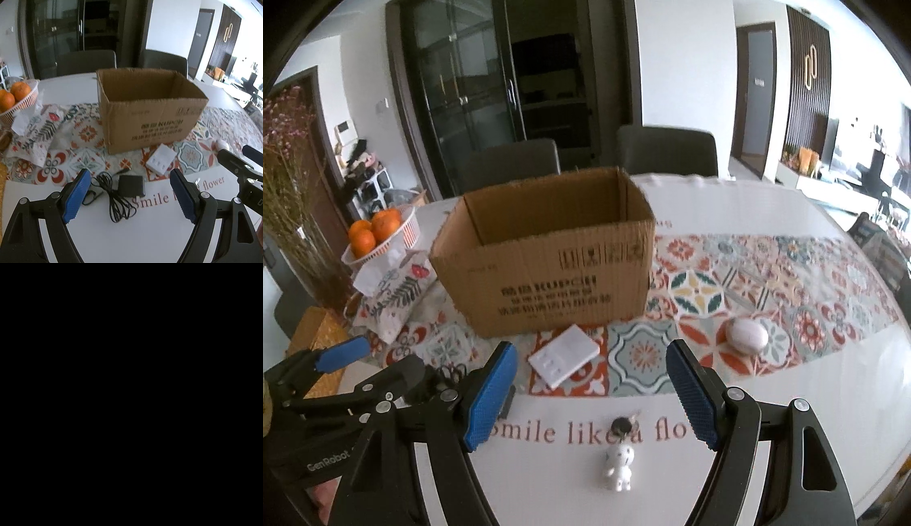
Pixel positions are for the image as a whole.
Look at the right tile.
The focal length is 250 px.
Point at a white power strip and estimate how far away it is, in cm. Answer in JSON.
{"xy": [565, 360], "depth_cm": 27.4}
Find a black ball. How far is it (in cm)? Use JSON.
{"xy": [622, 424], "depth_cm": 22.4}
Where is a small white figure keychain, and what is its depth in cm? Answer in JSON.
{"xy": [622, 465], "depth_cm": 18.2}
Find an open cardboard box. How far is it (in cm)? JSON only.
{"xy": [546, 275], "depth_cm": 24.7}
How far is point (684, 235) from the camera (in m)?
0.45
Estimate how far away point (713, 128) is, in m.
1.20
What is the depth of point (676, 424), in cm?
22.3
